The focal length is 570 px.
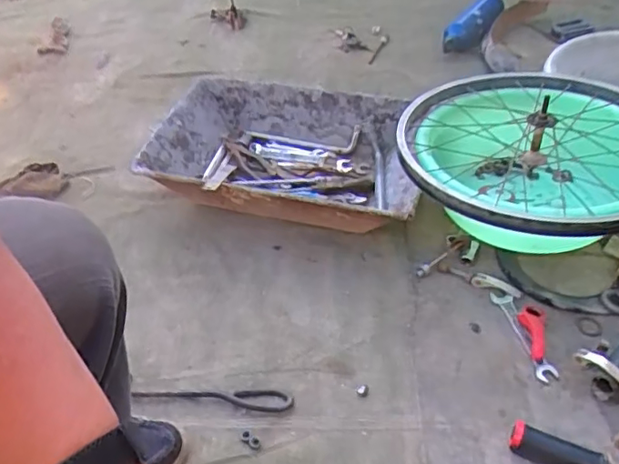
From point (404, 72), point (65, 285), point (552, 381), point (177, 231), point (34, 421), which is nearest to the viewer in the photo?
point (34, 421)

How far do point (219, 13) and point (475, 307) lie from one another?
3.833ft

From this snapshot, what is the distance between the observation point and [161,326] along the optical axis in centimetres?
85.2

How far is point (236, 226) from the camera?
3.218 feet

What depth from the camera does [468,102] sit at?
97.7 centimetres

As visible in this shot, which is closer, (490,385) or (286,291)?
(490,385)

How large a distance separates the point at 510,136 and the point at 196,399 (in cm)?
59.0

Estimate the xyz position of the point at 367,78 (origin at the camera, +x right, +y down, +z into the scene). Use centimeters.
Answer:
(12.2, -32.7, 122.6)

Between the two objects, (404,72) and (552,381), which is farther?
(404,72)

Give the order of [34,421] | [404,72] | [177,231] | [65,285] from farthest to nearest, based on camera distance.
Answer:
[404,72], [177,231], [65,285], [34,421]

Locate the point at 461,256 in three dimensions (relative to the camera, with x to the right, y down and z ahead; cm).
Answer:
(23.3, 3.7, 89.2)

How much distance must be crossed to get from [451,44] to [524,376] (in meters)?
0.720

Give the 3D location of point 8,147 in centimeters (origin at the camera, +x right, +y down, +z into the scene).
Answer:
(-68.7, -19.3, 125.6)

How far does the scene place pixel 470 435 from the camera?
2.343ft

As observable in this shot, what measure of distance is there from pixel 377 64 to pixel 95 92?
0.687 m

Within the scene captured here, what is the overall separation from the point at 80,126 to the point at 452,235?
0.857 meters

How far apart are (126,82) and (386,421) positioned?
1.054m

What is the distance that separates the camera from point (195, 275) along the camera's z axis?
923 millimetres

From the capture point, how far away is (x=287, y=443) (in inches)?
28.34

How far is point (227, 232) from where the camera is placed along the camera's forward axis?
0.970 m

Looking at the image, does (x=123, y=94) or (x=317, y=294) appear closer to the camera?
(x=317, y=294)

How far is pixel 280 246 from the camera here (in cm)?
95.4

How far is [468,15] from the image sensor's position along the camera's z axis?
1.189 m
